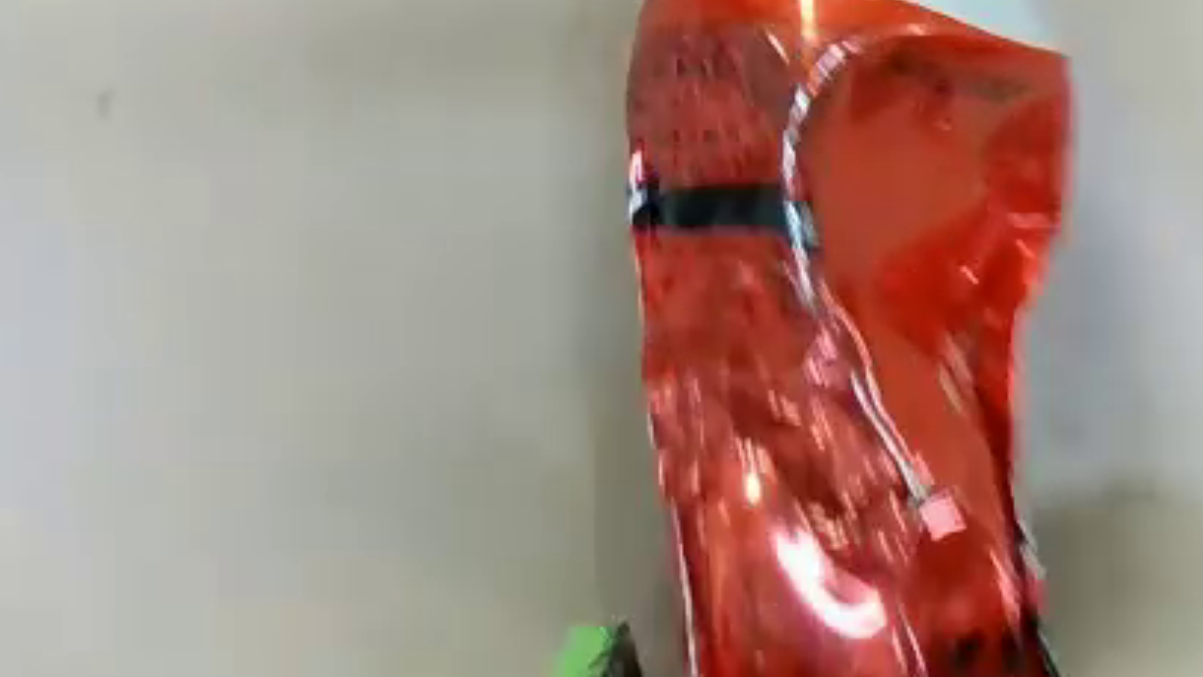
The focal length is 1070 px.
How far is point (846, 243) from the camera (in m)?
0.115
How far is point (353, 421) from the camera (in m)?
0.160
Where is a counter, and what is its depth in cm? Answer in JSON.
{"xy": [172, 202], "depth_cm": 15.5}
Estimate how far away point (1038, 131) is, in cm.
12.0
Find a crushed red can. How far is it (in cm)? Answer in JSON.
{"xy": [855, 468], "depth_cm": 12.0}
